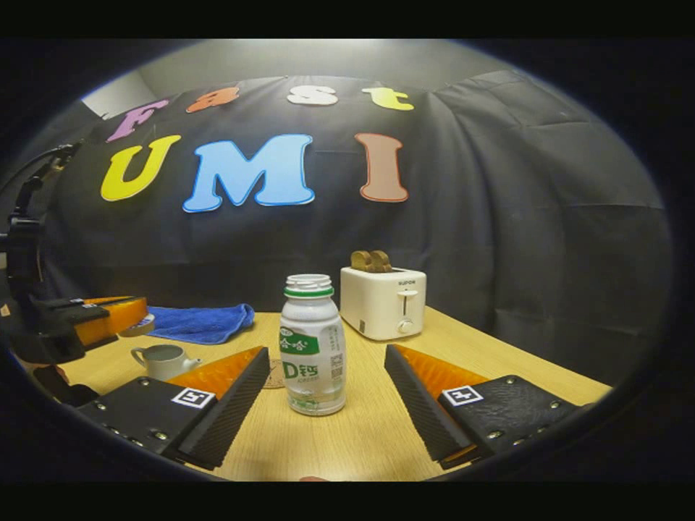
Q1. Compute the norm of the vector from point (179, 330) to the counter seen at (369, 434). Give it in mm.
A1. Around 427 mm.

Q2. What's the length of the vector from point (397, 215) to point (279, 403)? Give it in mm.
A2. Around 567 mm.

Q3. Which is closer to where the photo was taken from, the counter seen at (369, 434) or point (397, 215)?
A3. The counter seen at (369, 434).

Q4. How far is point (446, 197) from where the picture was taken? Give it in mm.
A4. Around 617 mm.

